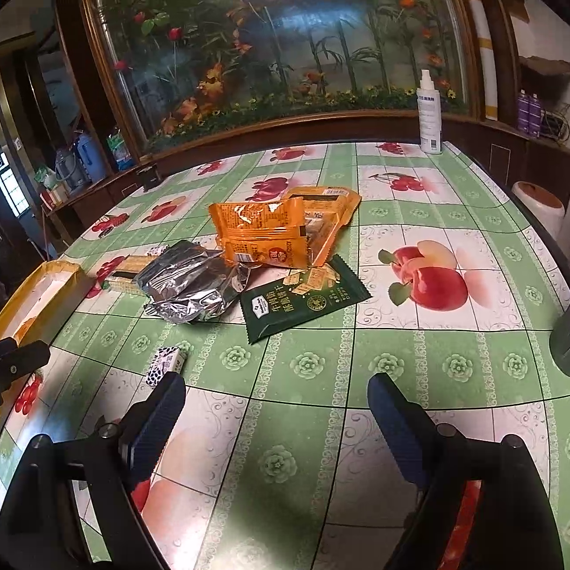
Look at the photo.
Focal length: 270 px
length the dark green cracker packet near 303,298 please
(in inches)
Maybe 3.7 inches.
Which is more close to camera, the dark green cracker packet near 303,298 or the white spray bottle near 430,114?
Closer: the dark green cracker packet
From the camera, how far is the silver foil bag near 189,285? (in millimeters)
Close to 204 millimeters.
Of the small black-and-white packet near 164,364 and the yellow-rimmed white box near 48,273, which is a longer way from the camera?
The yellow-rimmed white box is the more distant one.
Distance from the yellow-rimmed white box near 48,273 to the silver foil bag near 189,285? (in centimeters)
Roughly 38.3 centimeters in a straight line.
